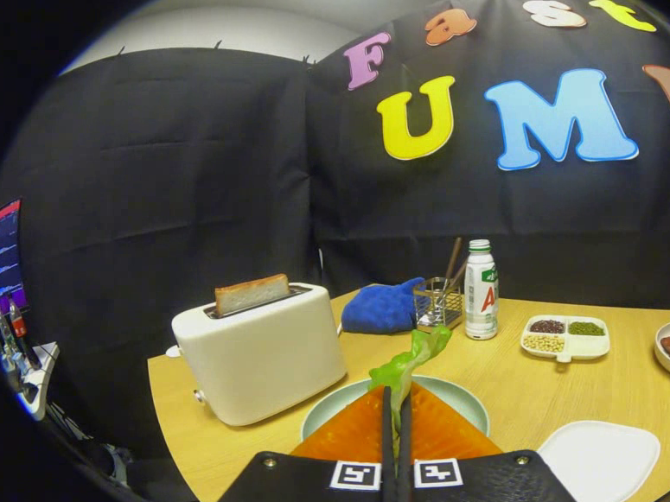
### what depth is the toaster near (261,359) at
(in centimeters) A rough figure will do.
31 centimeters

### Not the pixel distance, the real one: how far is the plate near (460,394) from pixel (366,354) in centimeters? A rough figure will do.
22 centimeters

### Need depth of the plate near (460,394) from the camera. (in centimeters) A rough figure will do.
28 centimeters

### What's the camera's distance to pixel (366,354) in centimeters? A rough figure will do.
47 centimeters

